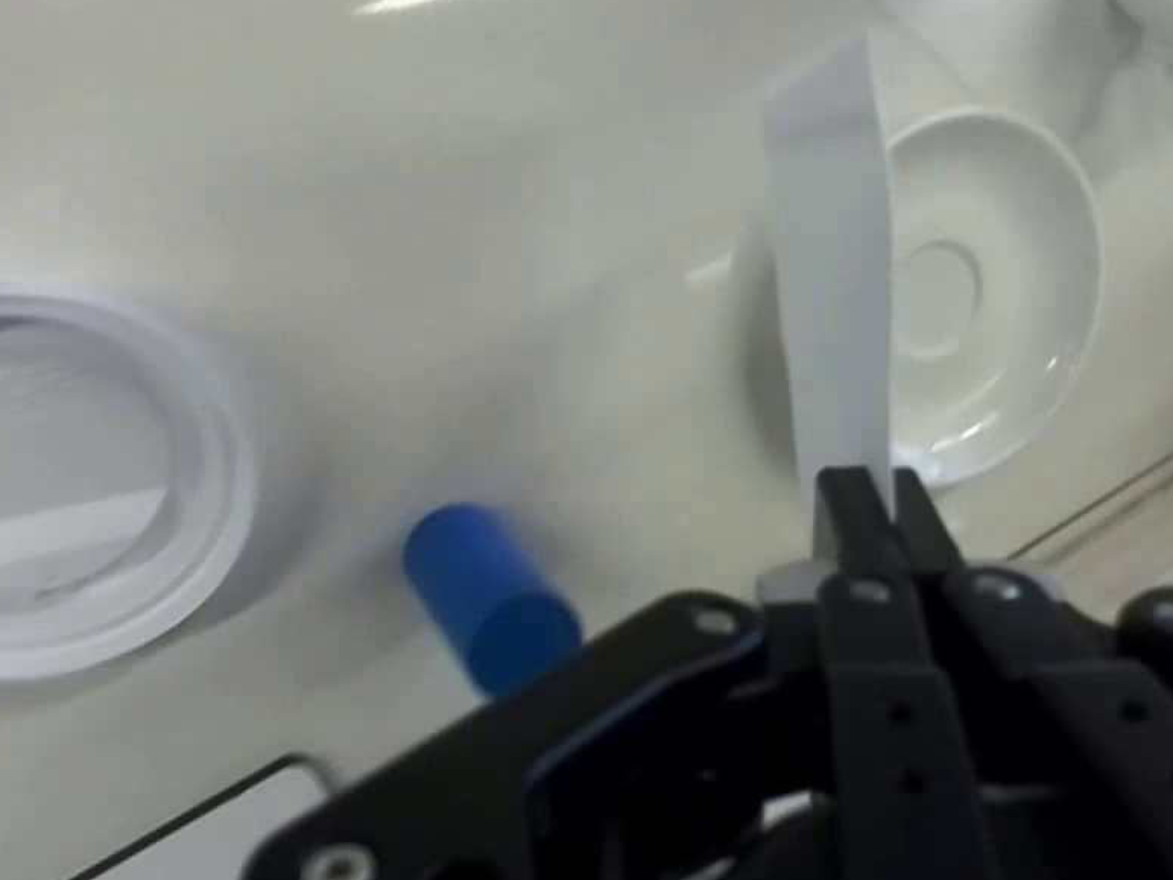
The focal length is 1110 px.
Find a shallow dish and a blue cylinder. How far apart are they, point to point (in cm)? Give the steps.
Shallow dish: pixel (12, 436), depth ≈ 25.1 cm
Blue cylinder: pixel (486, 593), depth ≈ 26.4 cm
Difference in the image plane ≈ 11.1 cm
Depth difference = 26.4 − 25.1 = 1.3 cm
Straight-line distance = √(difference in the image plane² + depth difference²) = √(11.1² + 1.3²) = 11.2 cm
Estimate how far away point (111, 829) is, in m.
0.294
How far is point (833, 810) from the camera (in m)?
0.087
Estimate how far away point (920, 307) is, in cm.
35.1
